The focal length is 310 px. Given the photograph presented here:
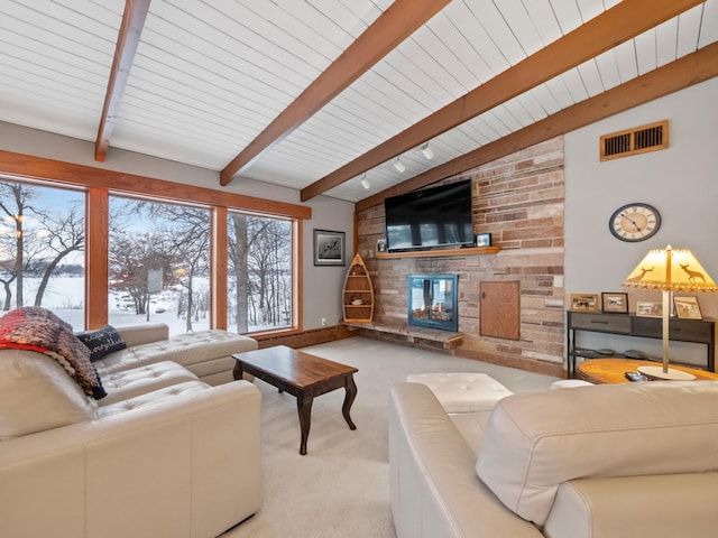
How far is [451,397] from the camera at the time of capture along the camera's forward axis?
6.14ft

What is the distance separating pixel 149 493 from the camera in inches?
46.0

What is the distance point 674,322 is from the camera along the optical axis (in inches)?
109

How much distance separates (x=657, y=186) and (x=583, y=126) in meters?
0.95

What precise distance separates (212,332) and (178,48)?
2.57m

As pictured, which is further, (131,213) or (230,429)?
(131,213)

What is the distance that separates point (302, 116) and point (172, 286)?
257 centimetres

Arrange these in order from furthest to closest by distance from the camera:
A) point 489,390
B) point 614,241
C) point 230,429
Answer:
point 614,241 → point 489,390 → point 230,429

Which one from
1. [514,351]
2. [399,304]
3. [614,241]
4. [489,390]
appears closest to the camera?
[489,390]

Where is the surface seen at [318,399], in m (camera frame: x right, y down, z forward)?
(-0.38, 1.21, 2.90)

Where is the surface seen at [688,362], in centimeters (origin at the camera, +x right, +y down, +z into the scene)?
(306, 87, 292)

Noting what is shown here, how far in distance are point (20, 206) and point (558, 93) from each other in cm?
519

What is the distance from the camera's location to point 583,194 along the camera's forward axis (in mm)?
3439

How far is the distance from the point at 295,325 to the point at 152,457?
146 inches

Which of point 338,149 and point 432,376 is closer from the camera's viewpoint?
point 432,376

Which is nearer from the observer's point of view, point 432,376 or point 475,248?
point 432,376

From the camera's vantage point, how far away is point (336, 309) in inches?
212

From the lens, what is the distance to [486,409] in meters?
1.83

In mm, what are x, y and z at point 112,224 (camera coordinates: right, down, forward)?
(-2629, -473, 3355)

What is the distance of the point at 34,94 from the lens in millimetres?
2428

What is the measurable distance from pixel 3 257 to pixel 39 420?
2.74m

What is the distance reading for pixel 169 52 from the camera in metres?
2.16

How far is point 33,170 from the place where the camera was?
2.80 m
